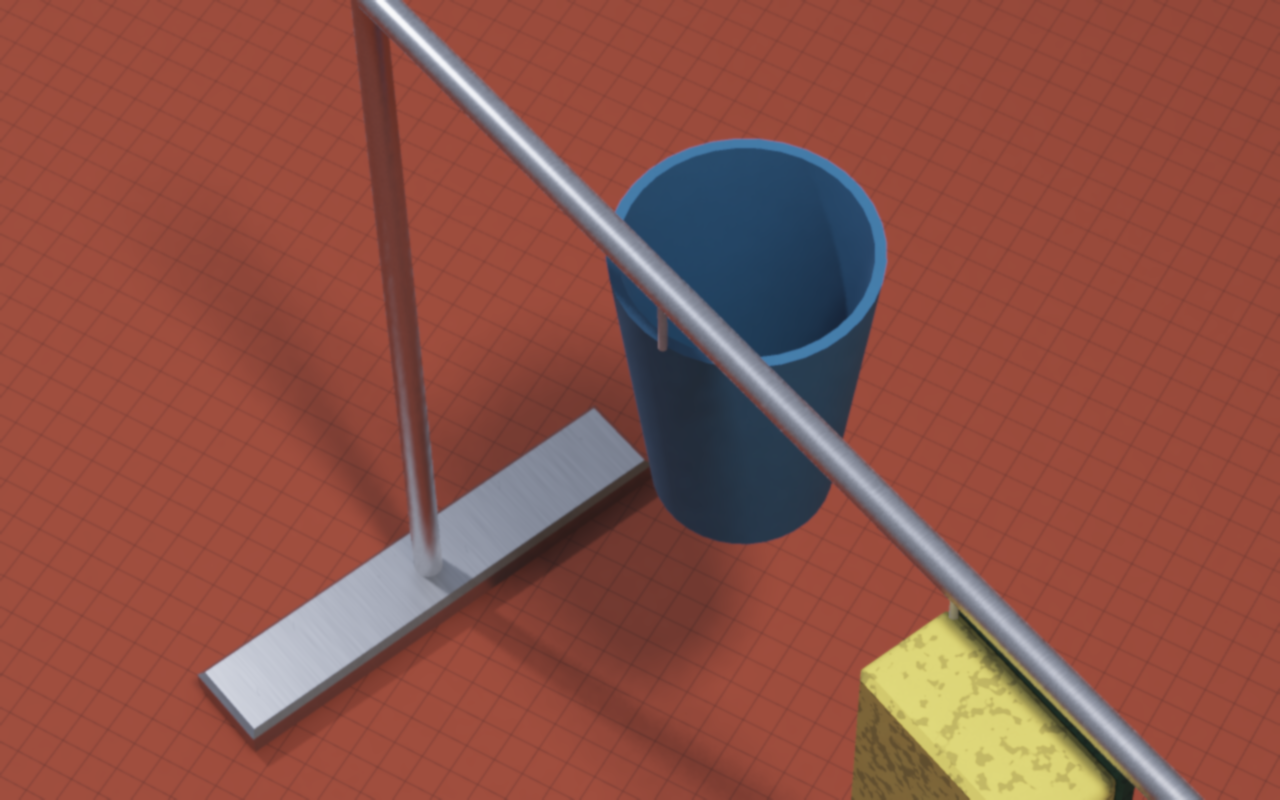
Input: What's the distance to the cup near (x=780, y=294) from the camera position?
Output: The cup near (x=780, y=294) has a depth from the camera of 1.11 m.
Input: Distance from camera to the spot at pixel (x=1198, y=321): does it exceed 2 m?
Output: nope
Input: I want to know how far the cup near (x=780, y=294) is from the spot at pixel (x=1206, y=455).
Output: Measured point to point, the cup near (x=780, y=294) and the spot at pixel (x=1206, y=455) are 0.28 m apart.
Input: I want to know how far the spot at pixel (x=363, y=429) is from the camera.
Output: The range from the camera to the spot at pixel (x=363, y=429) is 1.35 m.
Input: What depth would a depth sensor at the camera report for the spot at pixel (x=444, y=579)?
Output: From the lens, the spot at pixel (x=444, y=579) is about 1.30 m away.
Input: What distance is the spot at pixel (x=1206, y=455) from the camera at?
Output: The spot at pixel (x=1206, y=455) sits 1.34 m from the camera.
